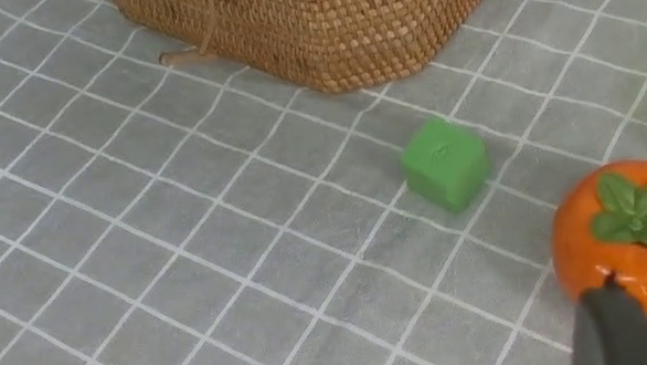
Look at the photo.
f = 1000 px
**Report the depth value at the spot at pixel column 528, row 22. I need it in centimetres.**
65.3 centimetres

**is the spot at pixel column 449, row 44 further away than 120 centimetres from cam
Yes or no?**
no

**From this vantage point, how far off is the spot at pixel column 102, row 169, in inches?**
24.9 inches

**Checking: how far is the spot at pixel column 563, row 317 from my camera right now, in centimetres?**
51.6 centimetres

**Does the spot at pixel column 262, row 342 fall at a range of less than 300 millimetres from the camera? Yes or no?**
no

